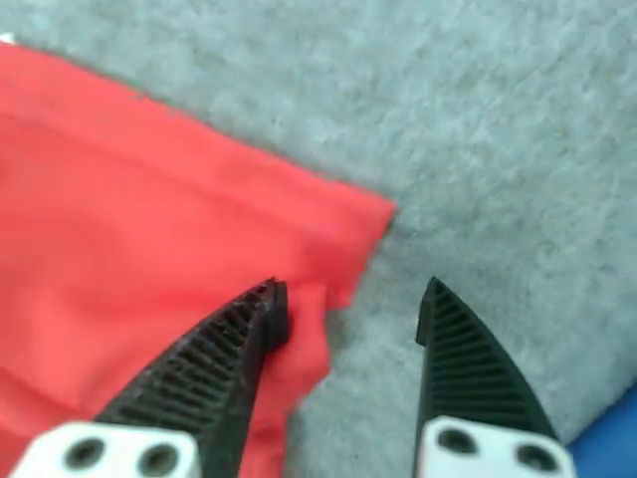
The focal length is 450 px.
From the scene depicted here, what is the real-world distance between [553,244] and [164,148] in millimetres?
109

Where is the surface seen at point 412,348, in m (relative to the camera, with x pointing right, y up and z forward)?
(0.031, -0.036, 0.142)

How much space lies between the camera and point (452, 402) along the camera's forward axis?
0.281ft

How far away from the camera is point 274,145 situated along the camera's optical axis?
0.384 ft

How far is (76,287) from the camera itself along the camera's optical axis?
0.129 metres

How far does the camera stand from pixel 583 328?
0.137m

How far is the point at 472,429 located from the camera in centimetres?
7.7

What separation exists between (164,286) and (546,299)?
0.363 feet

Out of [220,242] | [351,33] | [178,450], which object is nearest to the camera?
[178,450]

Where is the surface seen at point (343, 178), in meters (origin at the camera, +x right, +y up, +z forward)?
(0.008, 0.015, 0.120)

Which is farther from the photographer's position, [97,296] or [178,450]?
[97,296]

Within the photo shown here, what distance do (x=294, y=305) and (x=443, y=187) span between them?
0.167 ft

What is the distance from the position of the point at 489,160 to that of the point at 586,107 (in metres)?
0.026

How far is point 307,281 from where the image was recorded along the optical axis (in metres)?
0.129

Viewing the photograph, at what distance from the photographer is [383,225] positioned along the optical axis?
12.4cm

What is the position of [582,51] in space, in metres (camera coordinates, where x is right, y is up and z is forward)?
(0.064, 0.043, 0.106)

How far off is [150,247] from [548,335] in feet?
0.396

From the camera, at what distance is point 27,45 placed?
0.109 metres

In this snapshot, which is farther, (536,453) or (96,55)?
(96,55)

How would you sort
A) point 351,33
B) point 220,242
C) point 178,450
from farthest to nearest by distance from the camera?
point 220,242 → point 351,33 → point 178,450

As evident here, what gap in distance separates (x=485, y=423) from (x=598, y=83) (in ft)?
0.278

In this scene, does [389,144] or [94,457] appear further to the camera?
[389,144]

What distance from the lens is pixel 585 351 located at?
0.141m
